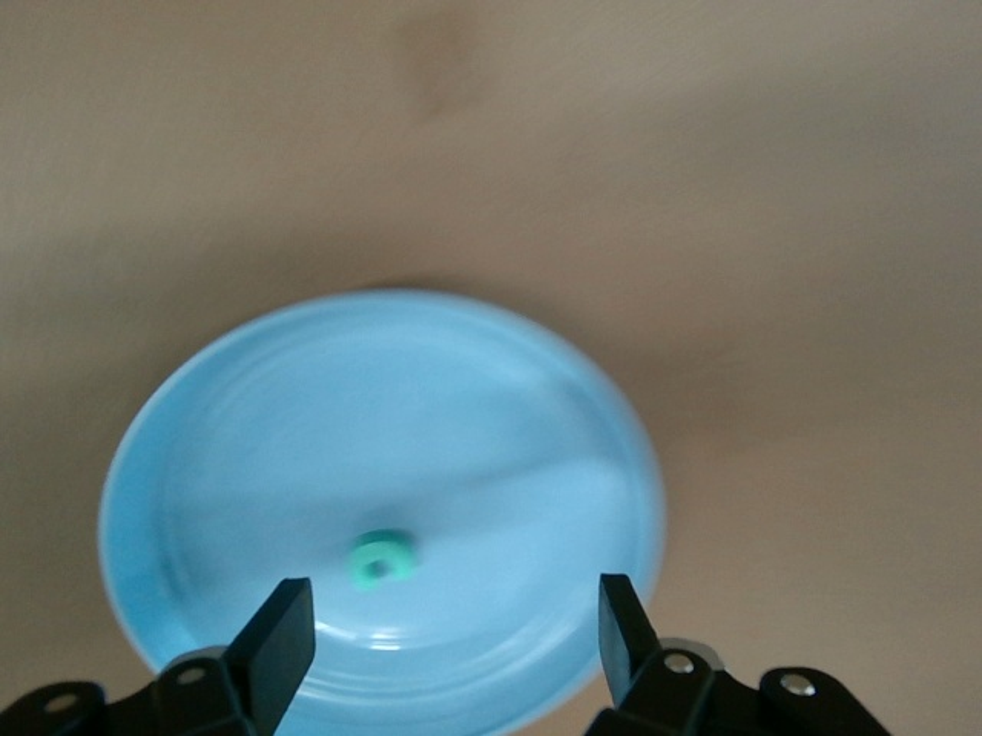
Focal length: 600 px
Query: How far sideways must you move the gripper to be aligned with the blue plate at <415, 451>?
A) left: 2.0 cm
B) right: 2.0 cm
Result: A) left: 2.0 cm
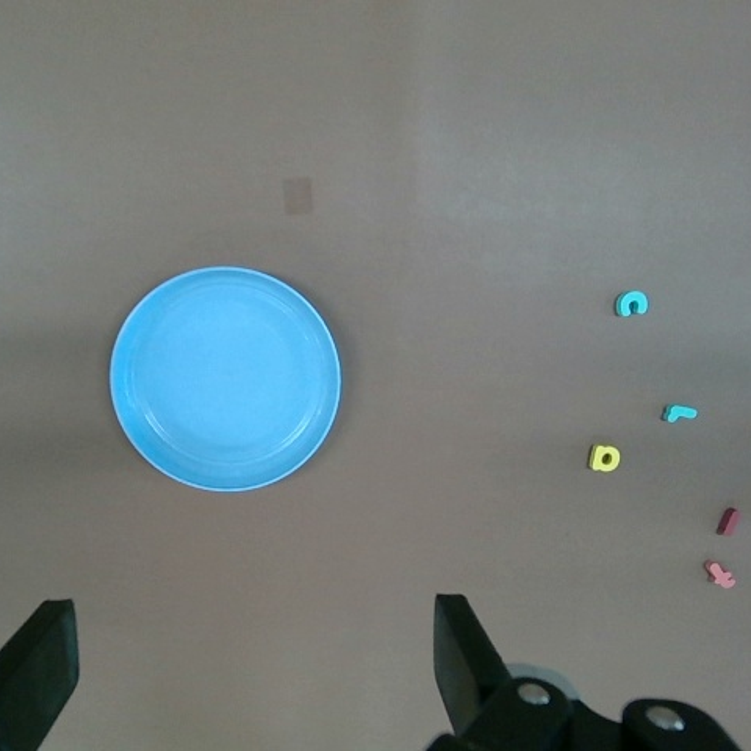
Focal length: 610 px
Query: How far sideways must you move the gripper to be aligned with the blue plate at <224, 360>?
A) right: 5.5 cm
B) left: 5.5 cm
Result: B) left: 5.5 cm
